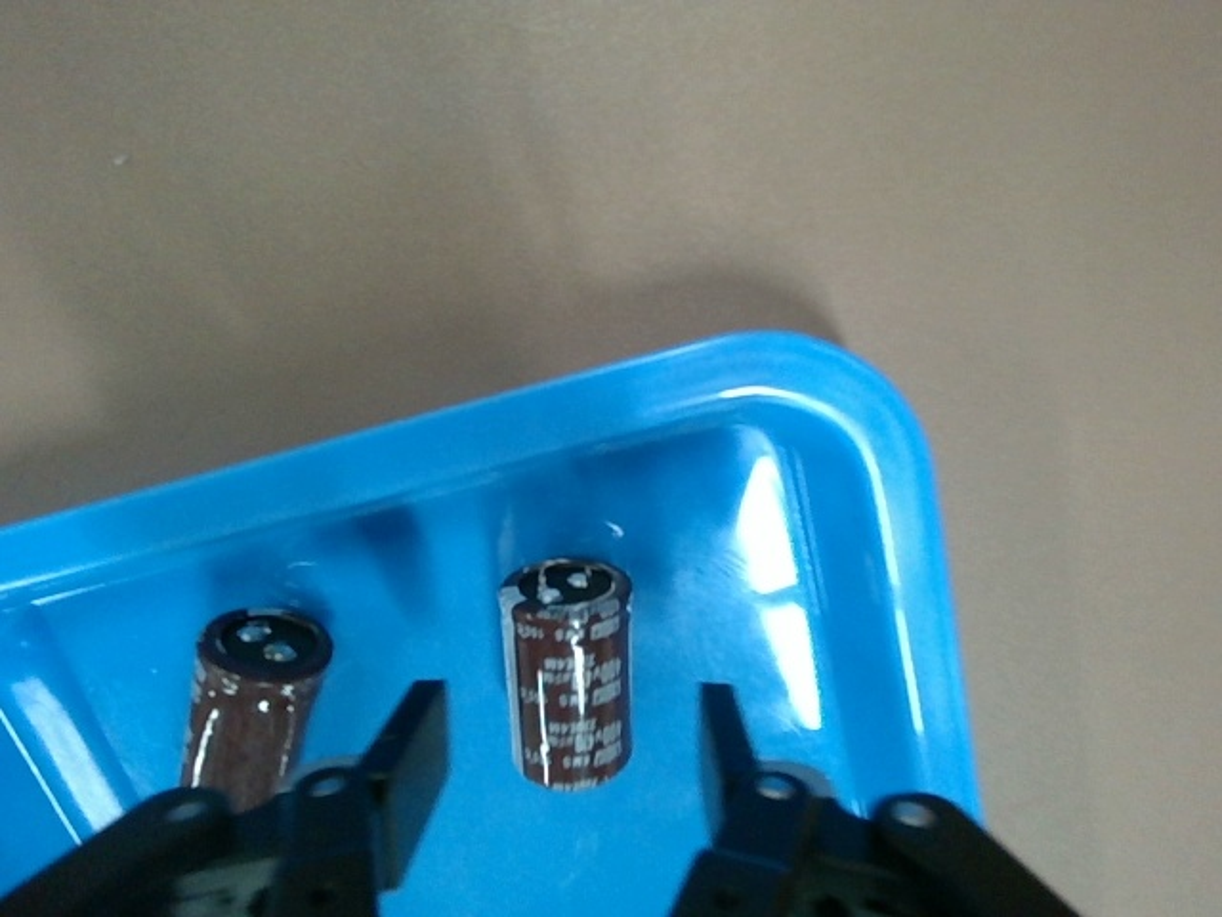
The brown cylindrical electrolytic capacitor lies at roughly 16 cm from the camera.
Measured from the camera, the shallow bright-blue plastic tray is 15 cm away.
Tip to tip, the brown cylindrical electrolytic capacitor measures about 5 cm.
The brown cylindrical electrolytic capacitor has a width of 3 cm.
